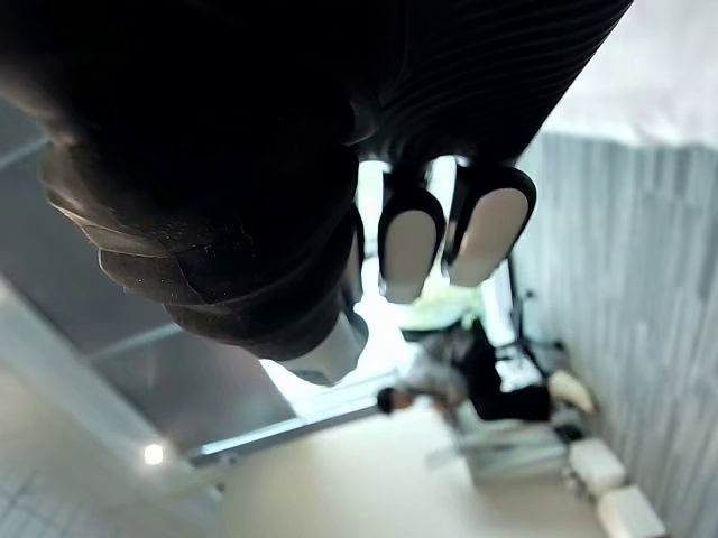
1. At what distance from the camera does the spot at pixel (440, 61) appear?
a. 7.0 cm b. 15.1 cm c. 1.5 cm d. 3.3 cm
a.
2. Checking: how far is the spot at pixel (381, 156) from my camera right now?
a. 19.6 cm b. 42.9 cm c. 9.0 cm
c.
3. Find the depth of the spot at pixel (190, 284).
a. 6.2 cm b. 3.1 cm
a.
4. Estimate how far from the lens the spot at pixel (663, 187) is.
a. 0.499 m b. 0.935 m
b.
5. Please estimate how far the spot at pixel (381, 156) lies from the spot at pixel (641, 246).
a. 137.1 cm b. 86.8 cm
a.
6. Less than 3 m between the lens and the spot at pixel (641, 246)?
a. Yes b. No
a.
